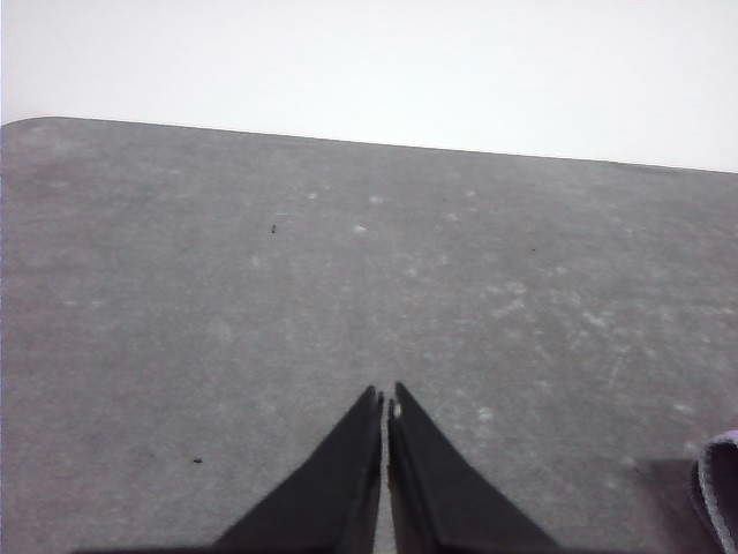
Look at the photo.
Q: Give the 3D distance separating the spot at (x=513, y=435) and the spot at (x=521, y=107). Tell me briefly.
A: About 0.521 metres, straight-line.
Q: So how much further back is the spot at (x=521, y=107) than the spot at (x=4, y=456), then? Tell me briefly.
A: The spot at (x=521, y=107) is farther by 0.449 metres.
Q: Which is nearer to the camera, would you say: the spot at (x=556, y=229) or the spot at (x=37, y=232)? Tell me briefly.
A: Closer: the spot at (x=37, y=232)
